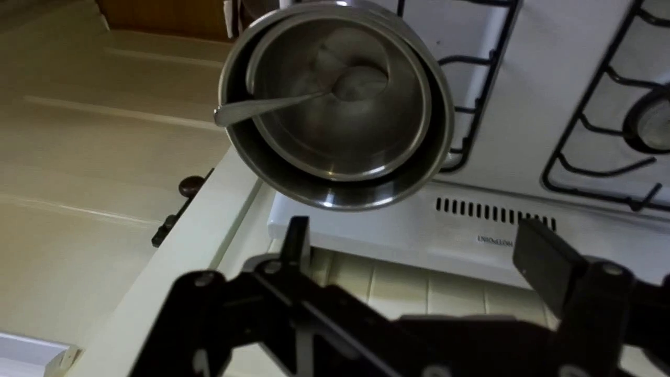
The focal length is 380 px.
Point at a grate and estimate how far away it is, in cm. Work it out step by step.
Location: (452, 206)
Edge pixels: (436, 203), (556, 224)
Size in pixels = sqrt((556 - 436)^2 + (224 - 203)^2) = 122 px
Real size ≈ 15.8 cm
Depth = focal length * real size / size in pixels = 380 * 15.8 / 122 = 49.2 cm
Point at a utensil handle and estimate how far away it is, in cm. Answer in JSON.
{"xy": [231, 113], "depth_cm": 35.2}
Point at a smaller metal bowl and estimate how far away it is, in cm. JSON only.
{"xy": [347, 140], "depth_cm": 42.3}
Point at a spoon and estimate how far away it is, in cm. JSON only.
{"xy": [361, 81], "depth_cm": 40.5}
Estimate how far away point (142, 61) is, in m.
1.271
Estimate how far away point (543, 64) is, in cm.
40.9
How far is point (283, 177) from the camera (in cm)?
41.3
